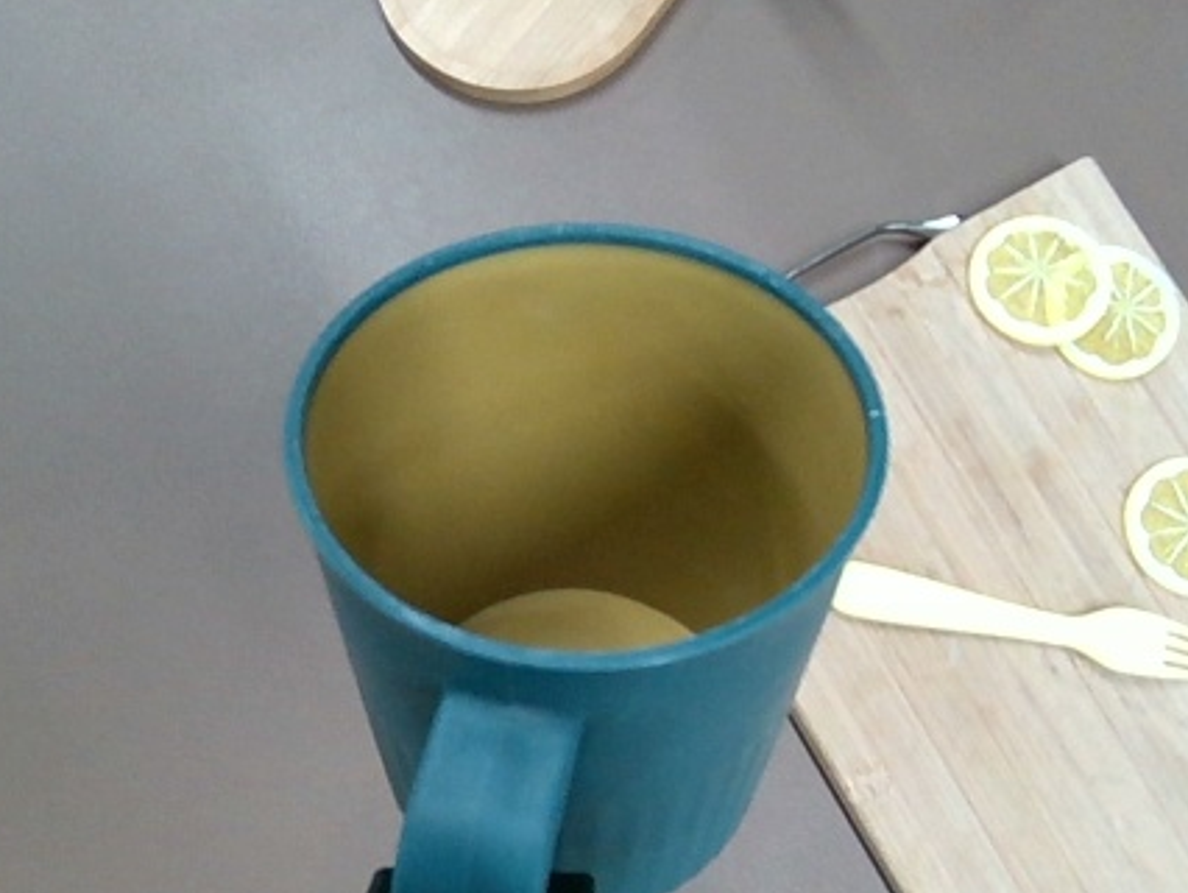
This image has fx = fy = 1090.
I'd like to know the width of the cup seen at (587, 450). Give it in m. 0.071
